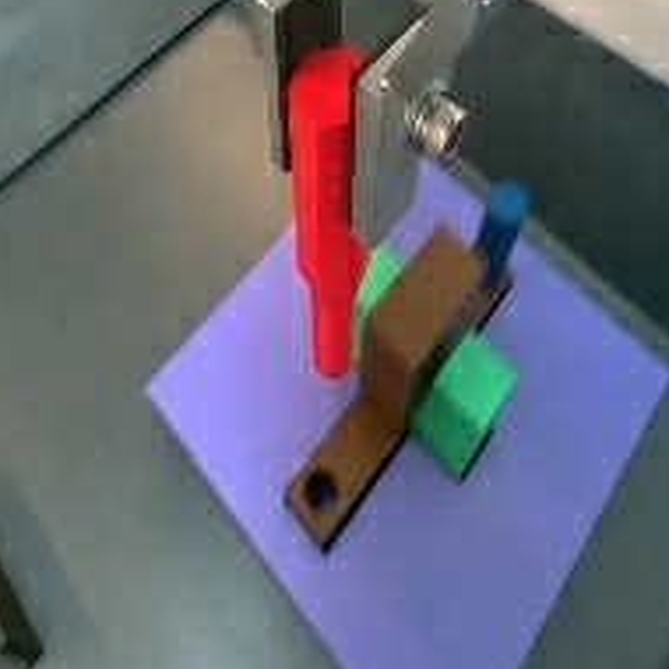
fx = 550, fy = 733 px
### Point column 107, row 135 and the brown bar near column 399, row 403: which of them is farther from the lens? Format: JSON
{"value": "point column 107, row 135"}

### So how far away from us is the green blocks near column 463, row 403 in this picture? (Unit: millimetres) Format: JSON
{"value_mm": 277}

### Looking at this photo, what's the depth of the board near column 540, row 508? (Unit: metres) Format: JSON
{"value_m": 0.32}

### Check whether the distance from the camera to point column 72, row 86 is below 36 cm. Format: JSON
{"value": false}

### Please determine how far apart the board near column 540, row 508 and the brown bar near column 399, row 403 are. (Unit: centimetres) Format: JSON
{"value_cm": 10}

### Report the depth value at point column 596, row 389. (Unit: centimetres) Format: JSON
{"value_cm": 34}

